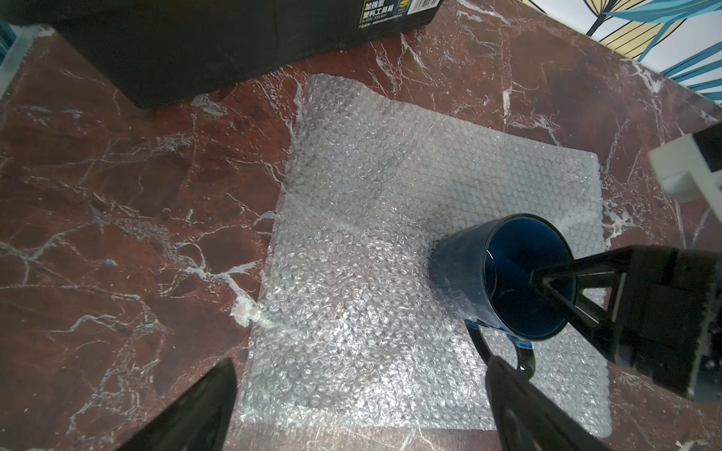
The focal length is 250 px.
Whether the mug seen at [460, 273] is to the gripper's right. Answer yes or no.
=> Yes.
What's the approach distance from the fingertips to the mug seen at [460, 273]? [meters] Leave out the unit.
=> 0.113
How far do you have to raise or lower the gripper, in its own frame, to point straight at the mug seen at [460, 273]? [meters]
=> 0.045 down
